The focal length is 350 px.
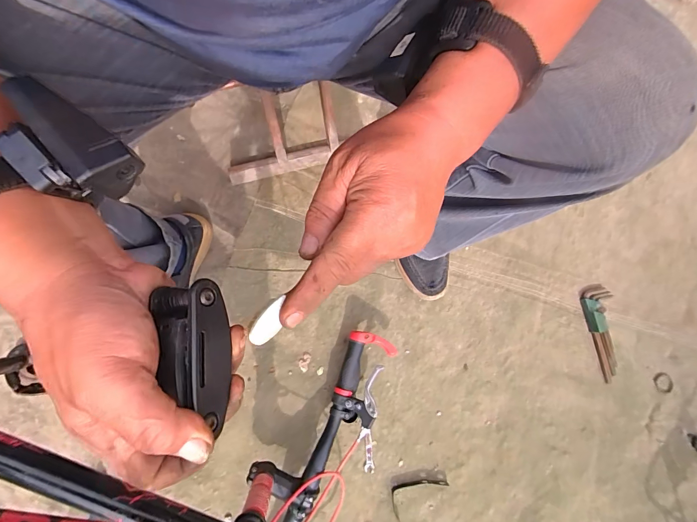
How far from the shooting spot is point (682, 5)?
860mm

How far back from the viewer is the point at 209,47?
10.78 inches

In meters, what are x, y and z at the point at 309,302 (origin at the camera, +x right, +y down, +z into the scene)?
(-0.021, 0.023, 0.190)

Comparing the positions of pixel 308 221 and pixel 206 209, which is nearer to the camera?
pixel 308 221

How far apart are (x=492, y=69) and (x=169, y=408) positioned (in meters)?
0.263

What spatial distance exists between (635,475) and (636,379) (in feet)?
0.534

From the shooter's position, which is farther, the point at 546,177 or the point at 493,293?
the point at 493,293

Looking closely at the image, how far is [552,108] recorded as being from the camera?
0.279 metres

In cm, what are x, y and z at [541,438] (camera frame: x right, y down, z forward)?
(34.8, 32.0, 62.5)

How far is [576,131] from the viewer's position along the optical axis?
278 mm

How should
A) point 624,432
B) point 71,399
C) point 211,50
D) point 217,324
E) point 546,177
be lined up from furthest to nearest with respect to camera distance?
1. point 624,432
2. point 546,177
3. point 211,50
4. point 217,324
5. point 71,399

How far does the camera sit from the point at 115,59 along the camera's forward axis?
29.2 centimetres

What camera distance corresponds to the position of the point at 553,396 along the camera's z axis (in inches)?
24.84

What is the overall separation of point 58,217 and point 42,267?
34mm

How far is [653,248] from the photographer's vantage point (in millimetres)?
719

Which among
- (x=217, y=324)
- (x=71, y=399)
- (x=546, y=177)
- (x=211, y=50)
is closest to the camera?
(x=71, y=399)

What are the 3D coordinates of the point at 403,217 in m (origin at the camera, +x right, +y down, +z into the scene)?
(0.031, -0.025, 0.197)

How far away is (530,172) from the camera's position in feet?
1.056

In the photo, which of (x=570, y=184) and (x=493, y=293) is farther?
(x=493, y=293)

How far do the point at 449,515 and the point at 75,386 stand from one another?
67.0 cm

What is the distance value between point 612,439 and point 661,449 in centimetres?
8.8

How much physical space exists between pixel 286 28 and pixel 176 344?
0.745 ft

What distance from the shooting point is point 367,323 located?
672 millimetres
